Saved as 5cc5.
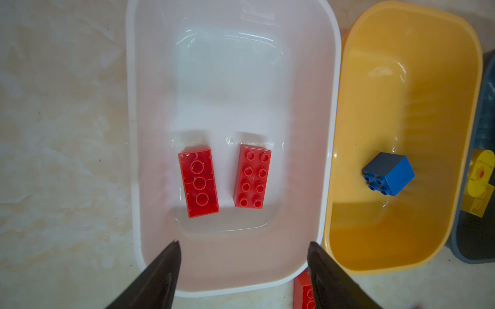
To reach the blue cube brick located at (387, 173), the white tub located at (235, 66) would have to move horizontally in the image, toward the right.
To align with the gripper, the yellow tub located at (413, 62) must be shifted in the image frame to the left.
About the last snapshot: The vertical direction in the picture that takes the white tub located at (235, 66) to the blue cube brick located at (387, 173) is down.
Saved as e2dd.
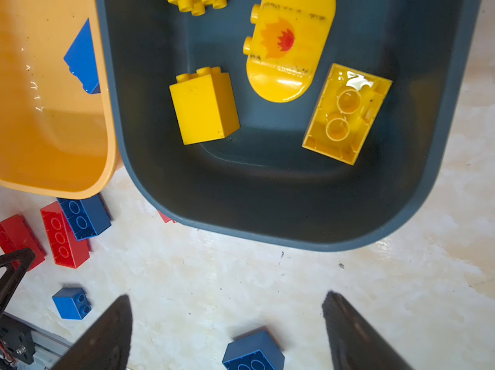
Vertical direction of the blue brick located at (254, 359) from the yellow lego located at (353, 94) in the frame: down
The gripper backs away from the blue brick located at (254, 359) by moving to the left.
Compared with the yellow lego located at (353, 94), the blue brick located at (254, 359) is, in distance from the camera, farther.
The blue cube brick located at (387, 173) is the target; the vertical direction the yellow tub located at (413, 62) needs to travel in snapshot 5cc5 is down.
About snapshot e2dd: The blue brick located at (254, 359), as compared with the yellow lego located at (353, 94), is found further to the left in the image.
